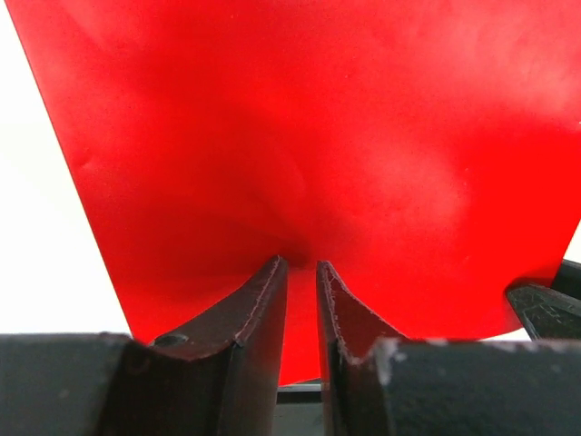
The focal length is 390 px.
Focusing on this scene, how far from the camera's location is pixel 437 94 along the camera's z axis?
125 millimetres

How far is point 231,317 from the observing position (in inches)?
3.48

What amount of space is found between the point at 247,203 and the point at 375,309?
0.082 m

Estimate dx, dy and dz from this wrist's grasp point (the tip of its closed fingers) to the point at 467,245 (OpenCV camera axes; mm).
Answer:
(73, -7, 17)

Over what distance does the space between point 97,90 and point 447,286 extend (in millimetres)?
157

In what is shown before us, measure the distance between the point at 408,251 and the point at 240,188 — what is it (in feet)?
0.249

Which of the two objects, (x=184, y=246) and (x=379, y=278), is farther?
(x=379, y=278)

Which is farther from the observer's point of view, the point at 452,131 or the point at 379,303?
the point at 379,303

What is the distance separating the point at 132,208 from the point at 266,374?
0.214ft

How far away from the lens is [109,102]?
10.8cm

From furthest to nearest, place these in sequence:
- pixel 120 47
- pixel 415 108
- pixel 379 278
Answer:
pixel 379 278
pixel 415 108
pixel 120 47

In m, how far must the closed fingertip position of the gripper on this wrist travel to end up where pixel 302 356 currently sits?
0.054

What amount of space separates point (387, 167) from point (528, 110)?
0.182ft

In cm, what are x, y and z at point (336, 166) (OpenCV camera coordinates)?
(1.6, -1.7, 13.2)

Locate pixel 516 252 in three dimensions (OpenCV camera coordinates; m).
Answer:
(0.105, 0.016, 0.176)

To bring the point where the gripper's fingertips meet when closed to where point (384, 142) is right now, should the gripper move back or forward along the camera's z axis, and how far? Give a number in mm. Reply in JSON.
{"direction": "back", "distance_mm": 18}

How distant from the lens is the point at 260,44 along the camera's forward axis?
10.7 centimetres

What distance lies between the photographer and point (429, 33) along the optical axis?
11.4cm

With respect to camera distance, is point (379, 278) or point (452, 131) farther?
point (379, 278)

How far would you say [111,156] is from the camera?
0.116 m

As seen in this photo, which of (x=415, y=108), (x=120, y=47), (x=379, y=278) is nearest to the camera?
(x=120, y=47)

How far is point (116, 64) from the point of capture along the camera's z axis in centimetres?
10.3

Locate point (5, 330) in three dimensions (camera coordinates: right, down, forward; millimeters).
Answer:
(-151, 59, 214)

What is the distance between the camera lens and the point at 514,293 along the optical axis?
7.47 inches

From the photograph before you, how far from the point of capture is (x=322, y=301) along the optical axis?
102mm

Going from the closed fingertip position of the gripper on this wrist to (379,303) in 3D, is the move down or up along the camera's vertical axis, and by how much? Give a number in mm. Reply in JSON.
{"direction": "down", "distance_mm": 20}
